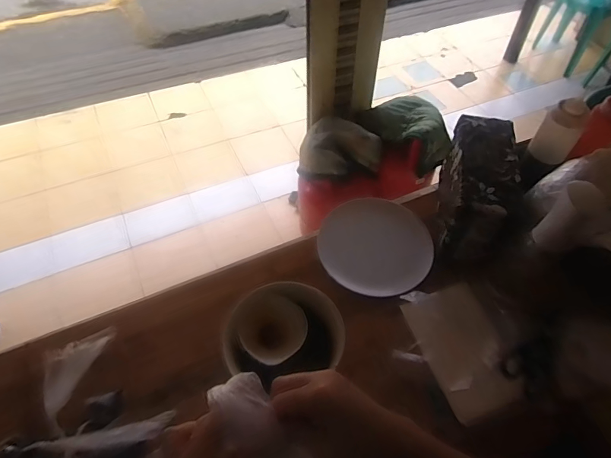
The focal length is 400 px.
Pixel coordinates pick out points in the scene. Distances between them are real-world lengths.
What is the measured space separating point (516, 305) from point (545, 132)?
1.090 feet

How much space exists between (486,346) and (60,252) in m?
1.727

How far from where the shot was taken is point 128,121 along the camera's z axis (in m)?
2.247

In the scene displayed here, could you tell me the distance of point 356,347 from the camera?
67.0 centimetres

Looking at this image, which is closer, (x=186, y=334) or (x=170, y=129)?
(x=186, y=334)

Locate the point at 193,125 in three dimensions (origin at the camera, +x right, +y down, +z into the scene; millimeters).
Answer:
(-603, -567, 2247)

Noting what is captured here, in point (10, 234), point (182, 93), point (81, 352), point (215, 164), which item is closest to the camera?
point (81, 352)

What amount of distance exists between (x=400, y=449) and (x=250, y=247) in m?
1.457

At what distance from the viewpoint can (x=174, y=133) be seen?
2216 millimetres

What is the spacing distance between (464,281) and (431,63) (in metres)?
2.304

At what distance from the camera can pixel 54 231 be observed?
1786 mm

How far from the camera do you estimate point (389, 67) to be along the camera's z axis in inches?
100.02

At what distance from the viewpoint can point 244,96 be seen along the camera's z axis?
2366 millimetres

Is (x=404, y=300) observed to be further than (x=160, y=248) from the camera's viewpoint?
No

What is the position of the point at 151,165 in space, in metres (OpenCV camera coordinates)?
(-0.763, -0.316, 2.068)

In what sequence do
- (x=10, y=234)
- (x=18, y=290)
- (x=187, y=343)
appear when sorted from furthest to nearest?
(x=10, y=234), (x=18, y=290), (x=187, y=343)

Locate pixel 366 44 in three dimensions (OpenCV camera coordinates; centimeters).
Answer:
(20.4, -61.3, 131.7)

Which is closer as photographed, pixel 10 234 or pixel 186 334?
pixel 186 334

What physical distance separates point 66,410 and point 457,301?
61.3 cm

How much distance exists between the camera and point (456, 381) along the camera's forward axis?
0.609m

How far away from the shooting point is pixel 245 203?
6.315ft

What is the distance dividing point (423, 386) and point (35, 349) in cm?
60.0

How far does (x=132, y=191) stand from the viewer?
1.949 m
